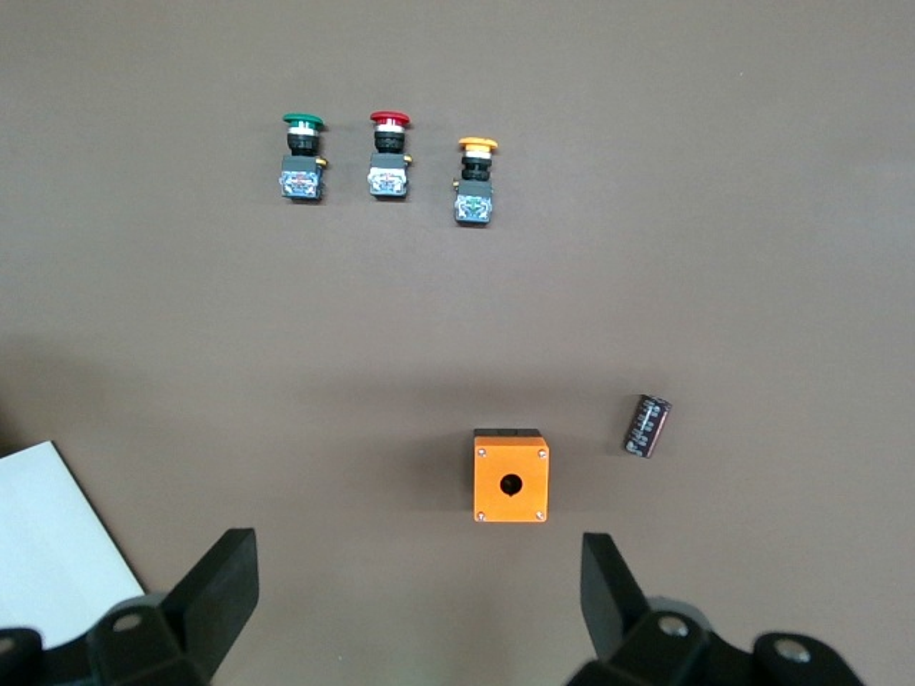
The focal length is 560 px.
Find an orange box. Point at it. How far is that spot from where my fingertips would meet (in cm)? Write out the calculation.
Where the fingertips would meet: at (424, 546), depth ≈ 16.4 cm
Orange box: at (509, 456), depth ≈ 53.8 cm
Forward = object depth - fingertip depth = 53.8 - 16.4 = 37.4 cm
Right of the fingertips ≈ 5.8 cm
Down from the fingertips ≈ 4.8 cm
Total distance = √(forward² + right² + down²) = √(37.4² + 5.8² + 4.8²) = 38.2 cm
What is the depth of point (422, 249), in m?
0.572
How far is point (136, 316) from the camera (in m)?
0.580
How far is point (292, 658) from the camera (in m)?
0.636
